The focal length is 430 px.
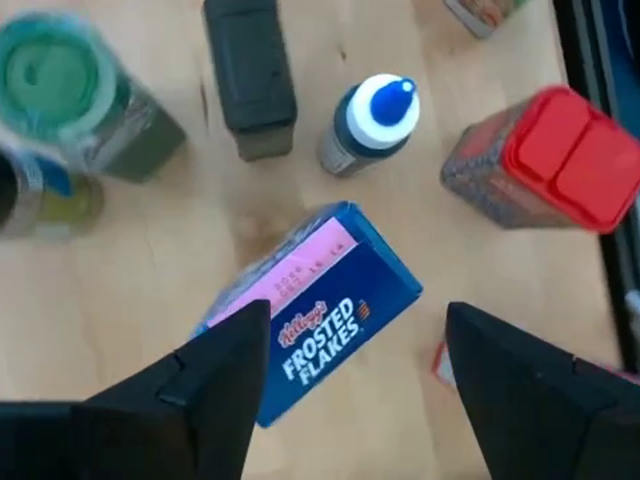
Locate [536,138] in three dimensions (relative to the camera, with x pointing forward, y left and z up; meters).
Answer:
(0.195, -0.098, 0.046)

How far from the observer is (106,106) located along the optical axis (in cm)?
14.7

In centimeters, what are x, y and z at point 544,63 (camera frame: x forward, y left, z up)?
(28.2, -14.7, 11.6)

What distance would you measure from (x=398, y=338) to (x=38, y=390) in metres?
0.218

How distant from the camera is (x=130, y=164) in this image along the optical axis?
0.202 meters

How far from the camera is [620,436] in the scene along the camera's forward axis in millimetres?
52

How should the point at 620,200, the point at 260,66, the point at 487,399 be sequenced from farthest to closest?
the point at 620,200, the point at 260,66, the point at 487,399

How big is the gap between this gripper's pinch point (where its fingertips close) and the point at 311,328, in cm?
3.3

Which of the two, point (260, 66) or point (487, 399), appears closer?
point (487, 399)

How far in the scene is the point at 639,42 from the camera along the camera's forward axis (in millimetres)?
466

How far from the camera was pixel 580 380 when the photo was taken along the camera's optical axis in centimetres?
6.6

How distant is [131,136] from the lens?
0.176 meters

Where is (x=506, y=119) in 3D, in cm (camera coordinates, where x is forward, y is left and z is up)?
(21.6, -9.3, 6.0)

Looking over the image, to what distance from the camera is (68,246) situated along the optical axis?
0.815 ft

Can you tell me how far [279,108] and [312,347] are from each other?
0.327ft

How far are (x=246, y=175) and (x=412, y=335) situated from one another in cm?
14.5

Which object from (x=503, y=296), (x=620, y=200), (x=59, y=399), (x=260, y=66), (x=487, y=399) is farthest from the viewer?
(x=503, y=296)

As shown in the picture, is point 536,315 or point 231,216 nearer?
point 231,216

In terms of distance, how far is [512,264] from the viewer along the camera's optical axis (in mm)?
283

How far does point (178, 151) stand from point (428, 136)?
0.154 m

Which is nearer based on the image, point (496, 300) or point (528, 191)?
point (528, 191)

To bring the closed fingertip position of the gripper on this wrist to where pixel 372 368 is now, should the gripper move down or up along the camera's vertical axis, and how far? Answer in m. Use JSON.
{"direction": "down", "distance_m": 0.061}

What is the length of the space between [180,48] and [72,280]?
0.492 feet

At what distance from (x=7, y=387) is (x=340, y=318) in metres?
0.225

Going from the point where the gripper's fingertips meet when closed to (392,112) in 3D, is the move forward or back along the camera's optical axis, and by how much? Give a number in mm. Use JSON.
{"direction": "forward", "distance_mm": 54}

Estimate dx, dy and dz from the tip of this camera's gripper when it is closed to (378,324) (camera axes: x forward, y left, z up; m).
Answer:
(0.033, -0.010, -0.008)

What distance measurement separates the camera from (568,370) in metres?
0.069
